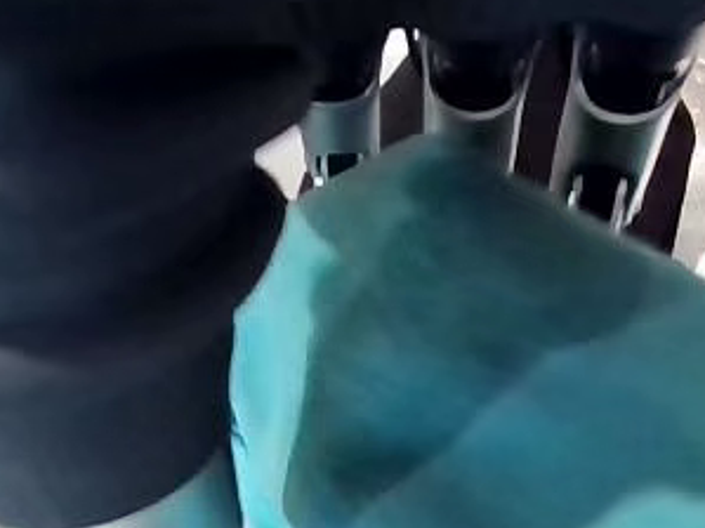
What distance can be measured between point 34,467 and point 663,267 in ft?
0.30

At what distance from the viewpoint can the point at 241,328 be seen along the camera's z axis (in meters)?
0.12

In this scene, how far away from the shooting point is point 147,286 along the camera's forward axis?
66 mm

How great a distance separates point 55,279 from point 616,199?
11.4 cm

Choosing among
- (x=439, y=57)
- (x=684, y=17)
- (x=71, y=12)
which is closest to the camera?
(x=71, y=12)

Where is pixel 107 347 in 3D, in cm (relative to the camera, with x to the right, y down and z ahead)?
(-2.2, 0.8, 6.7)

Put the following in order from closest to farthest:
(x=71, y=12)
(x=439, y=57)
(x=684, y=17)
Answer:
(x=71, y=12) → (x=684, y=17) → (x=439, y=57)

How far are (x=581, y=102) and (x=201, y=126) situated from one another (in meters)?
0.09

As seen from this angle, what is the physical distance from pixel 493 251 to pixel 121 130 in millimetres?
75

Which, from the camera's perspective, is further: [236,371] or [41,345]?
[236,371]

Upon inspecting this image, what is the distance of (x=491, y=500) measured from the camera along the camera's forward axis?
101 millimetres

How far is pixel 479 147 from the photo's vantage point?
0.519ft

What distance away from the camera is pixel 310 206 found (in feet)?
0.42

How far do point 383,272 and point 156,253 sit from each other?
0.06 meters

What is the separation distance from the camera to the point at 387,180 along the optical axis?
0.13 meters

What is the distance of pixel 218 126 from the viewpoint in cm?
6.2

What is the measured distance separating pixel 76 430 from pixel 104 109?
0.107 ft

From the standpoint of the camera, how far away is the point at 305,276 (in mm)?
121

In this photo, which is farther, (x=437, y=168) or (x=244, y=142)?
(x=437, y=168)

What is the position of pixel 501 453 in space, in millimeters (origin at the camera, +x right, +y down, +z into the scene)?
(22, 27, 105)

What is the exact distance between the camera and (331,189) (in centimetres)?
13.1

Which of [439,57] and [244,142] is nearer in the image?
[244,142]

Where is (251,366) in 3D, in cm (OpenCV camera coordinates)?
(-1.6, 1.6, 11.7)
